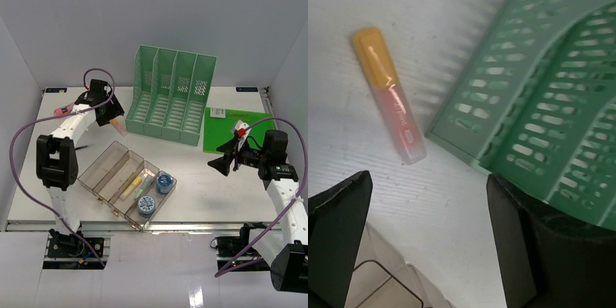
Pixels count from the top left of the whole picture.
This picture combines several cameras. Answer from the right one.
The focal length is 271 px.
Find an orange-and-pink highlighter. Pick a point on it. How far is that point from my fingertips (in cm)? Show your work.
Where the fingertips would meet: at (427, 178), depth ~ 14.9 cm
Orange-and-pink highlighter: at (389, 97), depth ~ 22.2 cm
Ahead = object depth - fingertip depth = 22.2 - 14.9 = 7.3 cm
Right of the fingertips ~ -3.4 cm
Down from the fingertips ~ -5.8 cm
Straight-line distance = sqrt(ahead**2 + right**2 + down**2) = sqrt(7.3**2 + (-3.4)**2 + (-5.8)**2) = 9.9 cm
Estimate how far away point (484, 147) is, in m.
0.181
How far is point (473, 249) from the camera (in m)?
0.319
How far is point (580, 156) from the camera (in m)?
0.307
